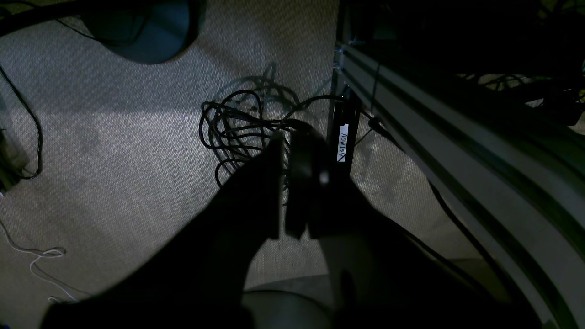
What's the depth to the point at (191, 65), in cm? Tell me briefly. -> Measured from the camera, the point at (191, 65) is 38.4 cm away.
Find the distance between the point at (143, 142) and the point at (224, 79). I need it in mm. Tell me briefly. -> Going straight from the point at (143, 142) to the point at (224, 79) covers 201 mm.
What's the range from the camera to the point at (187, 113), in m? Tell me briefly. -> The point at (187, 113) sits 0.424 m from the camera.
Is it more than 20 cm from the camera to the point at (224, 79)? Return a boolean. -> true
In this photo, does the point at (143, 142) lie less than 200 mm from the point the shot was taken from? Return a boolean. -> false
